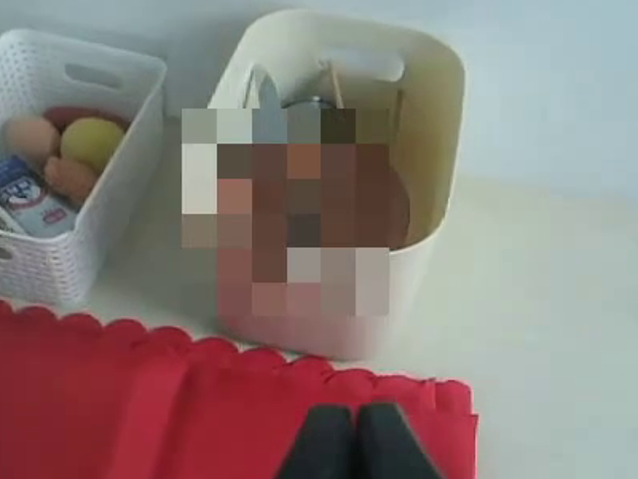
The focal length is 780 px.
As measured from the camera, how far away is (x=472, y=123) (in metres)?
0.692

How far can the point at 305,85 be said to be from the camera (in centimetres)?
68.7

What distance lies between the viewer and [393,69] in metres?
0.664

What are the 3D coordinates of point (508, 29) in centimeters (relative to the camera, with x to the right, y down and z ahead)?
(14.8, -16.4, 61.3)

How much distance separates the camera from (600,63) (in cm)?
61.6

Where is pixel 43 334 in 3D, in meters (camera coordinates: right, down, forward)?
(-0.205, 0.071, 0.595)

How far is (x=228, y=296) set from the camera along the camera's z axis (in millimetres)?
553

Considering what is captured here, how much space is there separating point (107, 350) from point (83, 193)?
12.4cm

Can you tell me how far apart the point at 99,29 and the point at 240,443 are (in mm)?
391

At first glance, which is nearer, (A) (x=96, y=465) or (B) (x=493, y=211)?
(A) (x=96, y=465)

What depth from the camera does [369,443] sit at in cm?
10.1

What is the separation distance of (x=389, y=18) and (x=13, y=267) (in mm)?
345

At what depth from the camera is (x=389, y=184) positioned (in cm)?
58.5

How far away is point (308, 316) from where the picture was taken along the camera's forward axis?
0.547 meters

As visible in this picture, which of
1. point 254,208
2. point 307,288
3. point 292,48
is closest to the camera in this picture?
point 307,288

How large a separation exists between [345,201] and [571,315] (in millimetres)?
215

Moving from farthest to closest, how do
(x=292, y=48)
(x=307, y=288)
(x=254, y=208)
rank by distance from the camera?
(x=292, y=48), (x=254, y=208), (x=307, y=288)

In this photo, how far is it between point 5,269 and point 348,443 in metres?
0.538

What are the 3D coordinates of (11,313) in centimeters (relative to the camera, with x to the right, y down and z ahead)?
(-23.2, 5.6, 60.5)

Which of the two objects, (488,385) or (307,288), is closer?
(307,288)

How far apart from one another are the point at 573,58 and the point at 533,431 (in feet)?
0.955

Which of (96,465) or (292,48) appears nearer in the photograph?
(96,465)

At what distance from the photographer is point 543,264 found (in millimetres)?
673
